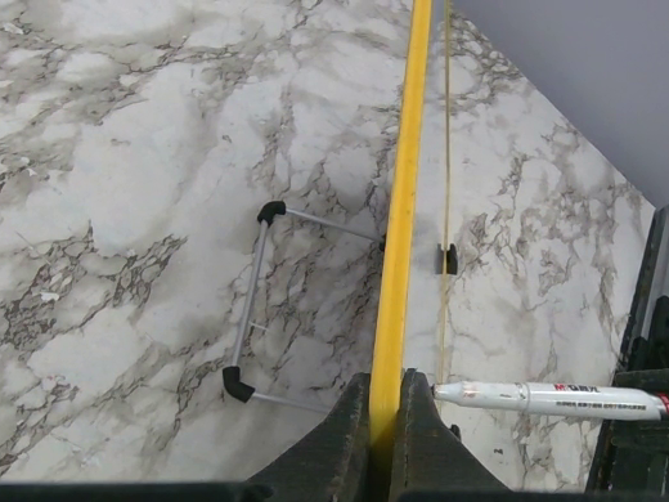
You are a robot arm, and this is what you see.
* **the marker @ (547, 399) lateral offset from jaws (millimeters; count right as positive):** 47
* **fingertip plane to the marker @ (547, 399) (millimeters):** 8
